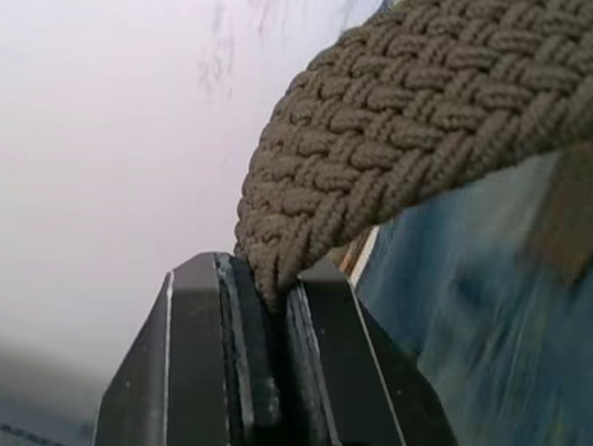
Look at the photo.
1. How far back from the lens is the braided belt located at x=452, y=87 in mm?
approx. 75 millimeters
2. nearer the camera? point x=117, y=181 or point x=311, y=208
point x=311, y=208
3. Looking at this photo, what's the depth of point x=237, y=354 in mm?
approx. 67 millimeters
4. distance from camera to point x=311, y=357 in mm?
approx. 66 millimeters
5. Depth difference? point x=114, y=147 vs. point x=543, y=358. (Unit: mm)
approx. 499 millimeters
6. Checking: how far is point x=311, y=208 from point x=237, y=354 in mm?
approx. 21 millimeters
